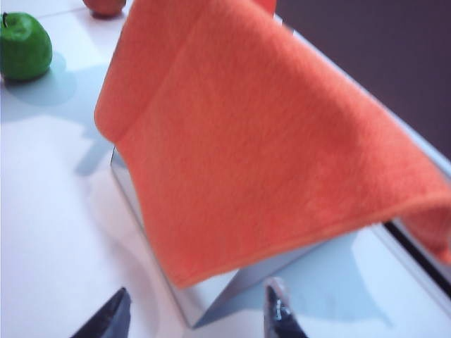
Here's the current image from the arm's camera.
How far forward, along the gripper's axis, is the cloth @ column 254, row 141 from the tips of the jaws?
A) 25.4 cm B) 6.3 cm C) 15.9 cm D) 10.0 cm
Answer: D
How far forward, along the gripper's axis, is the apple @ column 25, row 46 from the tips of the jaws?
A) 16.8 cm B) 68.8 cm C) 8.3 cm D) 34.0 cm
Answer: D
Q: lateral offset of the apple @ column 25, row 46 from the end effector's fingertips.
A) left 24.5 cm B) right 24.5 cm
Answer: A
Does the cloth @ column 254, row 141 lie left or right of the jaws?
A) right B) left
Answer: A
